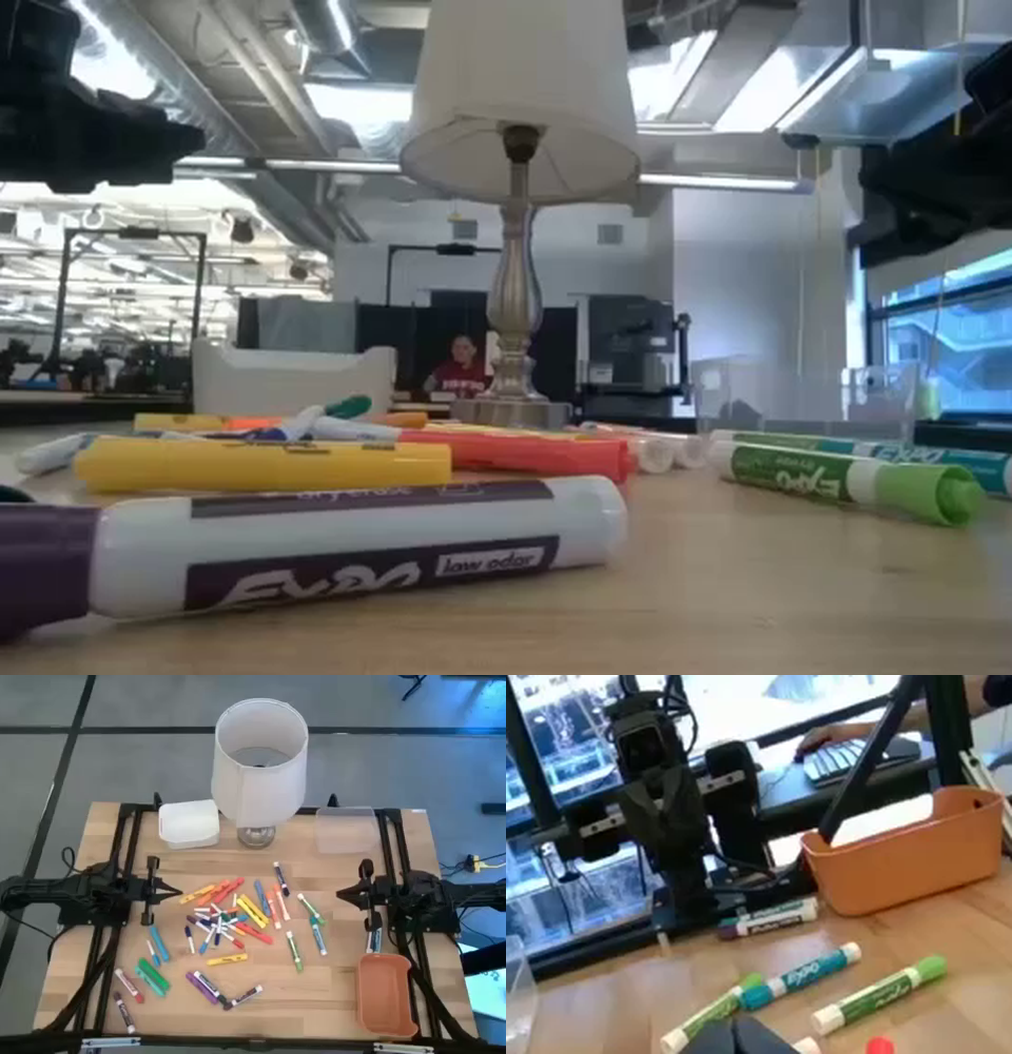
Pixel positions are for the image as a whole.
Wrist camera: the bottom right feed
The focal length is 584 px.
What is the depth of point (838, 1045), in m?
0.428
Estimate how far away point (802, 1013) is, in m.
0.484
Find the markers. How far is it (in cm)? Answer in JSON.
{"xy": [873, 994], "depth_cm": 44.5}
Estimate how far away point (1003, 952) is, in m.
0.470
